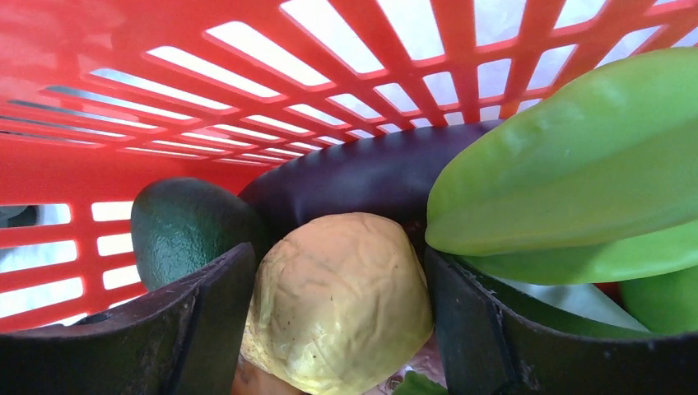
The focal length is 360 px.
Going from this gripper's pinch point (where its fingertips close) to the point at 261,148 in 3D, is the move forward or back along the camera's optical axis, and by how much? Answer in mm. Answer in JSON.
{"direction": "forward", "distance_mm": 21}

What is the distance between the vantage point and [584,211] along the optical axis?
0.252 ft

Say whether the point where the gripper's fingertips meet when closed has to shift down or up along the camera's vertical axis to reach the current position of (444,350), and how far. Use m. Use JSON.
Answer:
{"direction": "down", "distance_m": 0.030}

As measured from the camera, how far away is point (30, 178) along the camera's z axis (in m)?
0.126

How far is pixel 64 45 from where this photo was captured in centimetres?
6.4

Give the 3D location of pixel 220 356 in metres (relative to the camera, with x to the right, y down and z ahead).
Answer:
(-0.038, 0.047, 0.105)

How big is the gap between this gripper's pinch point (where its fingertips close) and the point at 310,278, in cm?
3.5

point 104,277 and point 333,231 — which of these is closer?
point 333,231

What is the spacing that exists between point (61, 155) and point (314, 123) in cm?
9.5

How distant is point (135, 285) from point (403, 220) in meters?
0.126

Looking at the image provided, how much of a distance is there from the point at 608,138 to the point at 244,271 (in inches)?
4.54

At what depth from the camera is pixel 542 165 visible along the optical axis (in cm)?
8.7

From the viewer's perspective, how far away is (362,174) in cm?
15.6

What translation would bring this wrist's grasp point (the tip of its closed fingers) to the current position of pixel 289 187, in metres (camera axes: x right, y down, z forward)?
(-0.025, -0.027, 0.023)

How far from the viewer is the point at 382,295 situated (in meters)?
0.113

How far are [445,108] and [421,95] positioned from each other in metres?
0.022

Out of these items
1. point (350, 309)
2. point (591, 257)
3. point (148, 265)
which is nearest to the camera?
point (591, 257)

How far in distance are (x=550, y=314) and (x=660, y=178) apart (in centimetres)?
3.5

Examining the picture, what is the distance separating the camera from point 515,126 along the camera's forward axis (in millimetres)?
94

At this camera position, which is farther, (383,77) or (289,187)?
(289,187)

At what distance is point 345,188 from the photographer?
15.8 cm

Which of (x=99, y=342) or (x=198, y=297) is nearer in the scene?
(x=99, y=342)

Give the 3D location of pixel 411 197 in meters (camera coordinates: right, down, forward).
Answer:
(0.026, -0.001, 0.147)

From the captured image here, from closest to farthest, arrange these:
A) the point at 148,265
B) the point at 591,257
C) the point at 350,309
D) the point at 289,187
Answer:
the point at 591,257 < the point at 350,309 < the point at 148,265 < the point at 289,187

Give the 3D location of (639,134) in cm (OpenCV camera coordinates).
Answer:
(6.2, -1.4, 7.5)

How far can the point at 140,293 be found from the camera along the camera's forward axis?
164 millimetres

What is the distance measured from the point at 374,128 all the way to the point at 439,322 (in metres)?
0.082
